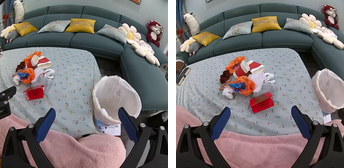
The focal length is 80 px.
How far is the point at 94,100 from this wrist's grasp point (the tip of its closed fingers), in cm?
18.8

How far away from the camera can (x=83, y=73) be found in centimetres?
43.6

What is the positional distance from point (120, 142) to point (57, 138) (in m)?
0.194

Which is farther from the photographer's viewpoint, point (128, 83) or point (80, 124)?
point (128, 83)

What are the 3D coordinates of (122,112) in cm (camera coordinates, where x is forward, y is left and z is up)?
(9.6, -5.2, -3.8)

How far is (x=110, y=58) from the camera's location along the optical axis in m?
1.056

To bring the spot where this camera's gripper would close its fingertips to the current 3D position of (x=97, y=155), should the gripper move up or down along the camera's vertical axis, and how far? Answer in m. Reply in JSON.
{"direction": "down", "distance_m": 0.128}

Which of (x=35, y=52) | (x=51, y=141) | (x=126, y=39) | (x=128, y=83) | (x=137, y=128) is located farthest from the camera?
(x=126, y=39)

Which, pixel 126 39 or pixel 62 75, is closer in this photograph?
pixel 62 75

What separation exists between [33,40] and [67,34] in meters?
0.496

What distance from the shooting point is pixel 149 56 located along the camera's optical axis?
0.720 m

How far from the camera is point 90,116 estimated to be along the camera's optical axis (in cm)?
29.7

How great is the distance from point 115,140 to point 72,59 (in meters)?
0.482

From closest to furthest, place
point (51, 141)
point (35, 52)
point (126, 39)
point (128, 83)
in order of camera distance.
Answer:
point (51, 141) < point (35, 52) < point (128, 83) < point (126, 39)

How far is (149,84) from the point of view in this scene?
0.530m

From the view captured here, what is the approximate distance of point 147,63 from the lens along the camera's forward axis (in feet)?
2.337

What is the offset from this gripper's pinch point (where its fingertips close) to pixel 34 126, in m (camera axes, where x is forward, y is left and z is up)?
(-0.064, 0.058, -0.002)

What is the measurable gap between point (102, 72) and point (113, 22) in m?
1.033

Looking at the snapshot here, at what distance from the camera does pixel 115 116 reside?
1.531 feet

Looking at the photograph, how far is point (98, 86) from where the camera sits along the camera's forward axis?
0.373 meters

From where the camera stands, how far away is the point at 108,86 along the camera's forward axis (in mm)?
451

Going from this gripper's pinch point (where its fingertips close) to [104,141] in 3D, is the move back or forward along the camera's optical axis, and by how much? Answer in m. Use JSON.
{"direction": "forward", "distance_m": 0.052}

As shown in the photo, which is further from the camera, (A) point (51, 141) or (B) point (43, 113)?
(B) point (43, 113)

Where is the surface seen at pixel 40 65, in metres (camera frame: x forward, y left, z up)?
(0.385, 0.238, 0.105)

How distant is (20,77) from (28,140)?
0.405 meters

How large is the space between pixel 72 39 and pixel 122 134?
122.0 centimetres

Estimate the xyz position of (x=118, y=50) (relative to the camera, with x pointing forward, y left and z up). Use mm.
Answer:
(909, -447, 441)
